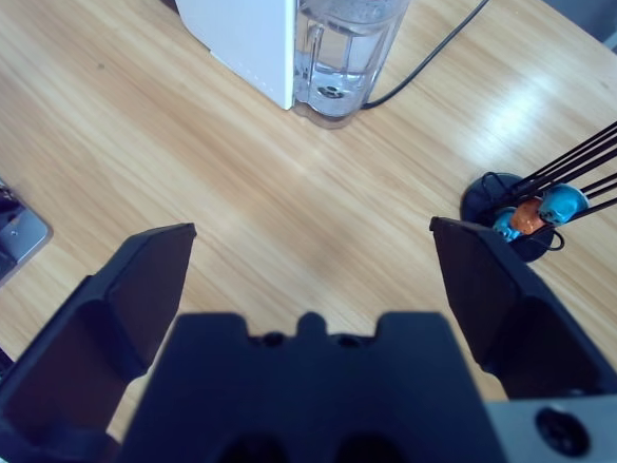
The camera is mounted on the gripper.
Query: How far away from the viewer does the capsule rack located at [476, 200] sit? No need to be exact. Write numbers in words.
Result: three hundred sixty-two millimetres
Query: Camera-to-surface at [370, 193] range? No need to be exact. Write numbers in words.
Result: three hundred sixty-four millimetres
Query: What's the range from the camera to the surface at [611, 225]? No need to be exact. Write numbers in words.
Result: three hundred seventy-four millimetres
